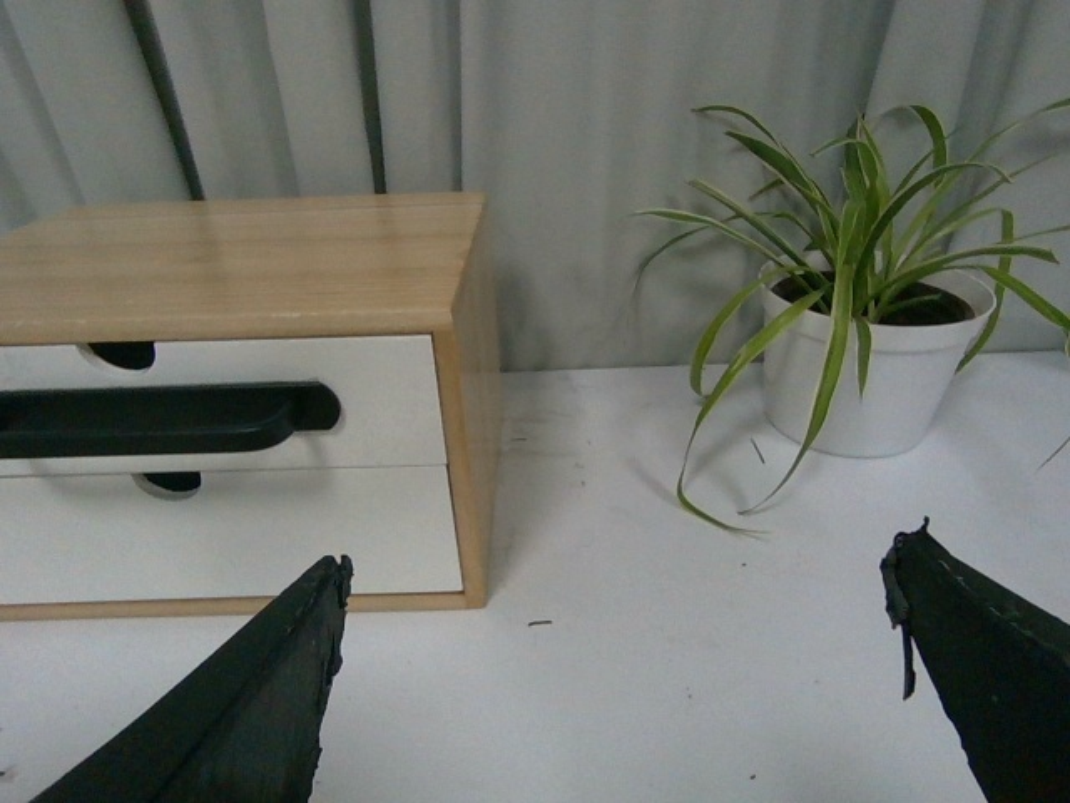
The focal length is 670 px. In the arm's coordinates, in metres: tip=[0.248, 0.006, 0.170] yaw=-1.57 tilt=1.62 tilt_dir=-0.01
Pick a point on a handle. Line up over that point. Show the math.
Handle: at (168, 420)
Going straight down, the gripper lands: below the image
Gap right in the image: about -0.192 m
Gap up in the image: about 0.209 m
Image right, in the arm's axes = (cos(yaw), sin(yaw)) = (cos(-1.57), sin(-1.57)) = (0.001, -1.000)
Image up, in the arm's axes = (-sin(yaw), cos(yaw)) = (1.000, 0.001)
Move = gap right * image right + gap up * image up = -0.192 * (0.001, -1.000) + 0.209 * (1.000, 0.001) = (0.209, 0.192) m
New position = tip + move = (0.248, 0.006) + (0.209, 0.192) = (0.457, 0.198) m
Length of the move = sqrt(0.209^2 + 0.192^2) = 0.284 m
Lined up already (within 0.02 m)? 0.284 >= 0.02, so no
